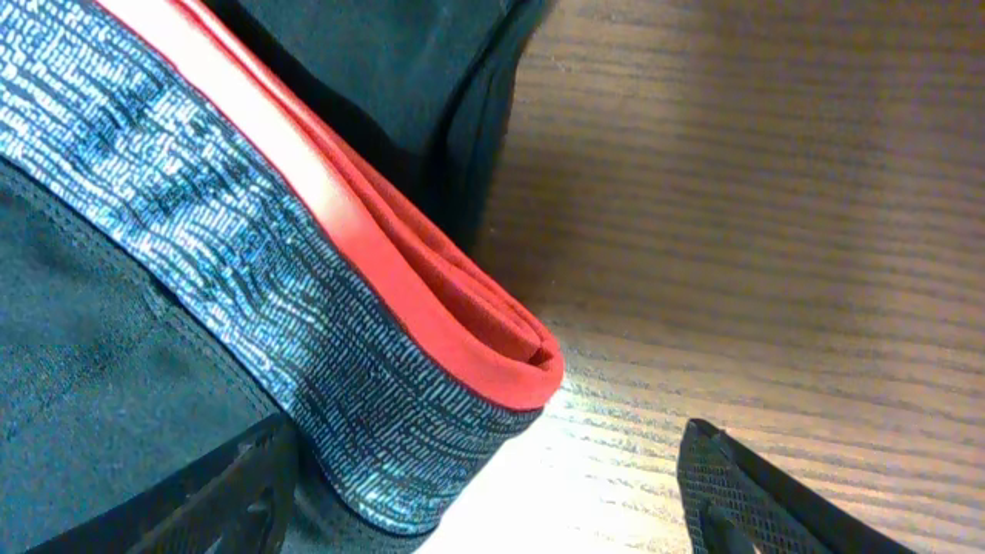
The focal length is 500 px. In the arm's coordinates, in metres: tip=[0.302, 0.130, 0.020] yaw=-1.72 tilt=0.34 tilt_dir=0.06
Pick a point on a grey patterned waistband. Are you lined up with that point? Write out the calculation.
Grey patterned waistband: at (114, 133)
Where the gripper would land: (486, 458)
Gap right in the picture ≈ -0.070 m
Gap up in the picture ≈ 0.061 m
Picture right, in the arm's axes = (cos(yaw), sin(yaw)) = (cos(-1.72), sin(-1.72)) = (-0.149, -0.989)
Picture up, in the arm's axes = (-sin(yaw), cos(yaw)) = (0.989, -0.149)
Move = gap right × picture right + gap up × picture up = -0.070 × (-0.149, -0.989) + 0.061 × (0.989, -0.149) = (0.071, 0.060) m
Target = tip + move = (0.302, 0.130) + (0.071, 0.060) = (0.373, 0.190) m
Distance to move = √(0.071² + 0.060²) = 0.093 m
Lined up (within 0.02 m)? 0.093 ≥ 0.02, so no
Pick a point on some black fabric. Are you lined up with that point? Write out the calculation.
Black fabric: at (397, 66)
Where the gripper would land: (486, 458)
Gap right in the picture ≈ -0.022 m
Gap up in the picture ≈ 0.080 m
Picture right, in the arm's axes = (cos(yaw), sin(yaw)) = (cos(-1.72), sin(-1.72)) = (-0.149, -0.989)
Picture up, in the arm's axes = (-sin(yaw), cos(yaw)) = (0.989, -0.149)
Move = gap right × picture right + gap up × picture up = -0.022 × (-0.149, -0.989) + 0.080 × (0.989, -0.149) = (0.082, 0.010) m
Target = tip + move = (0.302, 0.130) + (0.082, 0.010) = (0.384, 0.140) m
Distance to move = √(0.082² + 0.010²) = 0.083 m
Lined up (within 0.02 m)? 0.083 ≥ 0.02, so no
